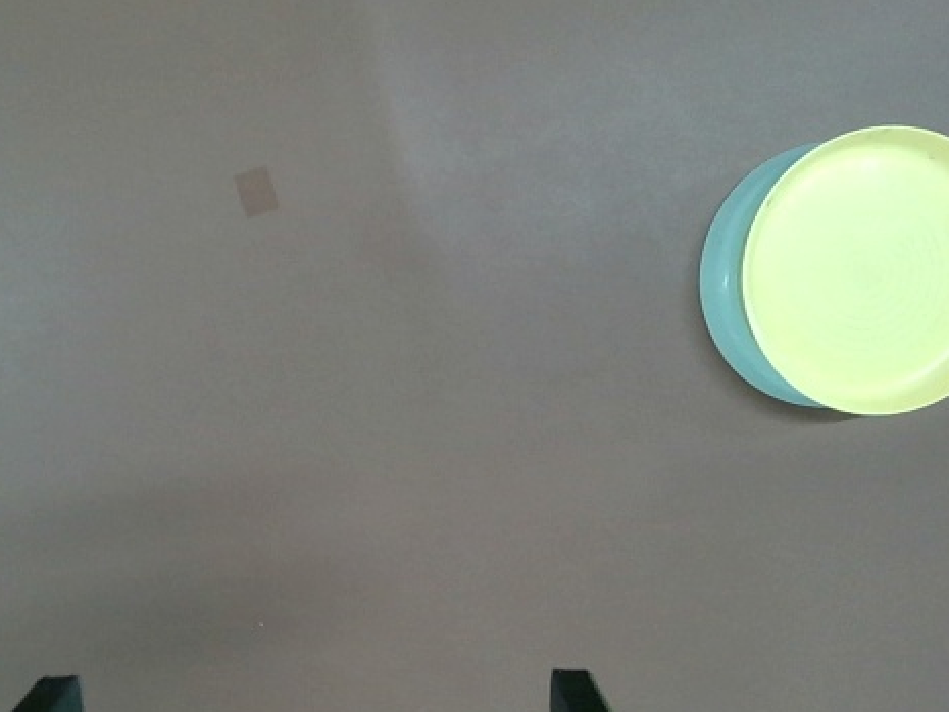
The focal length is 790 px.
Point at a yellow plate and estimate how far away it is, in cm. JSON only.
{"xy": [878, 278], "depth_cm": 52.1}
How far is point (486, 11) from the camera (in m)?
0.523
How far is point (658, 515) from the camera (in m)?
0.558
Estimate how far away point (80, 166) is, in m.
0.536
